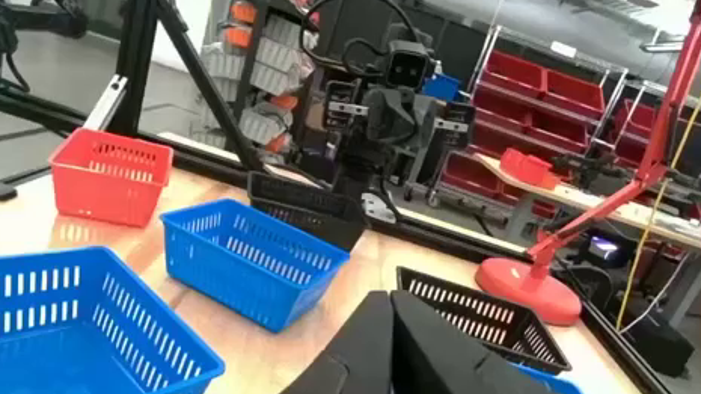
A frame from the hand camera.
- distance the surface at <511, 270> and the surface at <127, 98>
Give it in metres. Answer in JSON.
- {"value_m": 0.604}
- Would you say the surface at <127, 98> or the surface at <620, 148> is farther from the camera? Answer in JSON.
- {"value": "surface at <620, 148>"}
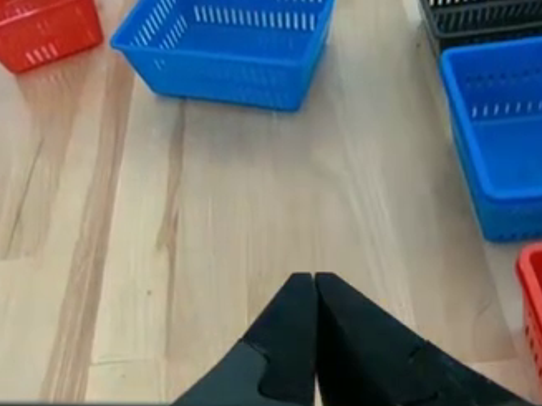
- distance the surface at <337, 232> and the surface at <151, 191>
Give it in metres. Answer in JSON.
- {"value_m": 0.133}
